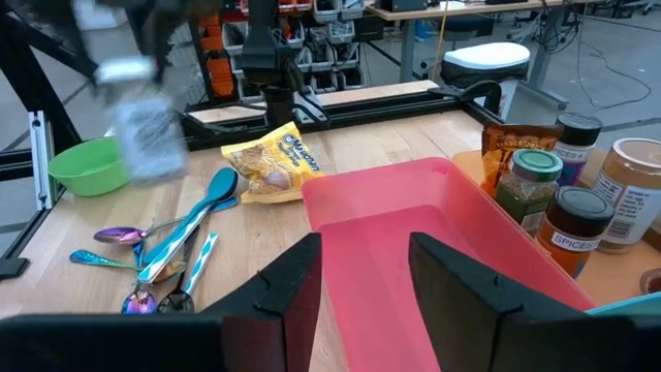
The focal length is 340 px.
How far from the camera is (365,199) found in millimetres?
421

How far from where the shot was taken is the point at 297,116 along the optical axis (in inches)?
25.00

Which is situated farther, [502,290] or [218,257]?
[218,257]

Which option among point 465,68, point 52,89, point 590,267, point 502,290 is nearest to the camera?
point 502,290

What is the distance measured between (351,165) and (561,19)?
2.894 meters

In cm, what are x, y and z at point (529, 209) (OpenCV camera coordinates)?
(19.4, 2.0, 32.9)

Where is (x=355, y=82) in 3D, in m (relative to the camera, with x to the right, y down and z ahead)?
(0.165, -0.742, 2.338)

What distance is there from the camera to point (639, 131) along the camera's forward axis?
7.360ft

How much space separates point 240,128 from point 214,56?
6.871 feet

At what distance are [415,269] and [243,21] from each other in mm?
2295

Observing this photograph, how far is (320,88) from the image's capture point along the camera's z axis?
91.10 inches

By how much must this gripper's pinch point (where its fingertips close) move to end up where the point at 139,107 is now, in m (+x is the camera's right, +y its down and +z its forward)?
(-0.170, -0.086, 0.168)

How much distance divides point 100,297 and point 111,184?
8.38 inches

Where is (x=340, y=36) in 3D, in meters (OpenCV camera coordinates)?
(0.051, -0.961, 2.116)

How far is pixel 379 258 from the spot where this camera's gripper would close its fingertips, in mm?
278

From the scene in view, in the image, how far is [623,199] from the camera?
326 mm

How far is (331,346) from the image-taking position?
0.299 m

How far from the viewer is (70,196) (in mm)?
512

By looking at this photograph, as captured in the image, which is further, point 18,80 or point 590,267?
point 18,80

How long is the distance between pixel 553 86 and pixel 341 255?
3.387m

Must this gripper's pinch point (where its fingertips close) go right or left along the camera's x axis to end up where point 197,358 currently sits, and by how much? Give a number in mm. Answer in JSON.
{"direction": "left", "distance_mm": 25}

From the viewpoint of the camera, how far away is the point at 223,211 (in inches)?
18.21

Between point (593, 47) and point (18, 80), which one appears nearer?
point (18, 80)

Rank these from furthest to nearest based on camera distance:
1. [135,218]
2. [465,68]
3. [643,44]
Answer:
[643,44], [465,68], [135,218]

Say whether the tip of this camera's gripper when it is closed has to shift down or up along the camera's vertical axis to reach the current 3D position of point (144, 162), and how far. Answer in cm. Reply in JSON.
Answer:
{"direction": "up", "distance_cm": 4.1}

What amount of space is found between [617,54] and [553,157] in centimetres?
450.5

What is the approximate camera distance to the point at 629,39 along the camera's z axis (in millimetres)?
3916
